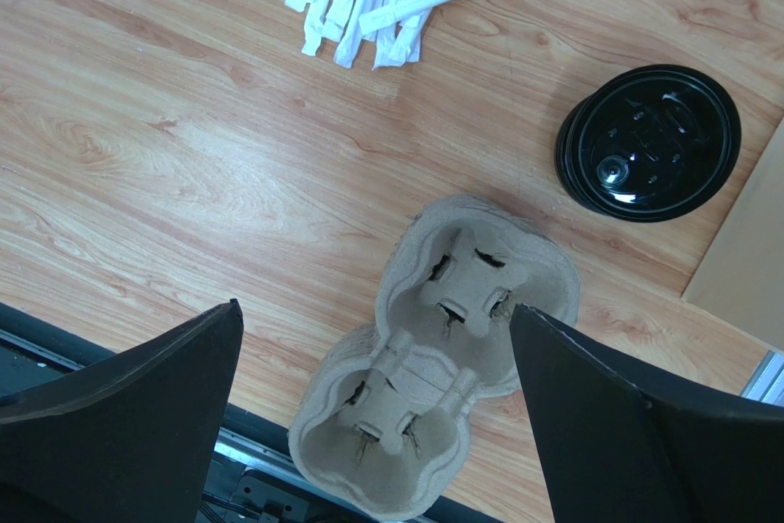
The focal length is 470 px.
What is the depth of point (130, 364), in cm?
9.5
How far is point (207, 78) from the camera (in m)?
0.362
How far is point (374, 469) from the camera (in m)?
0.324
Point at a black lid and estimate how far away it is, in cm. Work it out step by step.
Location: (648, 140)
Opposite edges: (605, 85), (696, 207)
Size in pixels = √((696 - 605)² + (207 - 85)²) = 152 px
Actual size ≈ 8.9 cm
Distance from the camera = focal length × actual size / size in pixels = 470 × 8.9 / 152 = 27.5 cm
